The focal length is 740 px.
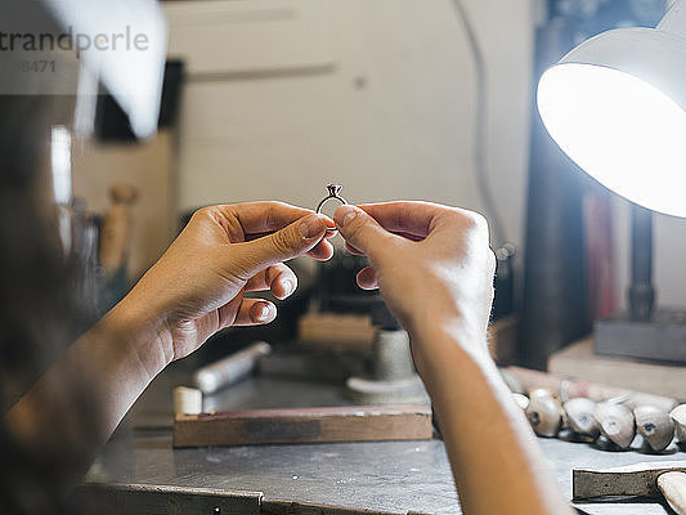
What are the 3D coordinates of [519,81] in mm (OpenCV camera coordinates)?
(356, -355, 1491)

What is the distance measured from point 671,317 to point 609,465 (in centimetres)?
45

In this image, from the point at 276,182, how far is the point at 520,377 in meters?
0.87

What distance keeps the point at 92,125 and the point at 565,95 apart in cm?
108

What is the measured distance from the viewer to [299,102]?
1.68 m

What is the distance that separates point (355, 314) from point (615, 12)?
717mm

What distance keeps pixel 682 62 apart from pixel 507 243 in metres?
0.88

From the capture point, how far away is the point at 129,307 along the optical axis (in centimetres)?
72

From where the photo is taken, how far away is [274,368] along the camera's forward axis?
1.23m

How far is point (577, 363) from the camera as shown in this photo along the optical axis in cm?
110

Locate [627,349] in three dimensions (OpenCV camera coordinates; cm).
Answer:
(42, 13, 108)

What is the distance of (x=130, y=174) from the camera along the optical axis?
1722 millimetres

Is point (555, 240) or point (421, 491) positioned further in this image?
point (555, 240)

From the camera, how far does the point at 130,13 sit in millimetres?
1572

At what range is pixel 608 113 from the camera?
2.54 feet

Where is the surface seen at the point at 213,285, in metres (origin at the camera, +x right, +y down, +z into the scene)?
(-0.12, 0.03, 0.71)

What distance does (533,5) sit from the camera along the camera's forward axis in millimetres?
1471

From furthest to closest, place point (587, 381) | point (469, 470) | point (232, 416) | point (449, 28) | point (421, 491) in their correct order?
point (449, 28) → point (587, 381) → point (232, 416) → point (421, 491) → point (469, 470)

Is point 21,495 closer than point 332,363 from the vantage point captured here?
Yes

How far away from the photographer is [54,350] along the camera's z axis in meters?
0.35

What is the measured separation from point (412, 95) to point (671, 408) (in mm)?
903

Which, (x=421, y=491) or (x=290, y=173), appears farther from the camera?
(x=290, y=173)

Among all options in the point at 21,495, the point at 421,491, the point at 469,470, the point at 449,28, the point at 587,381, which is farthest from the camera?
the point at 449,28
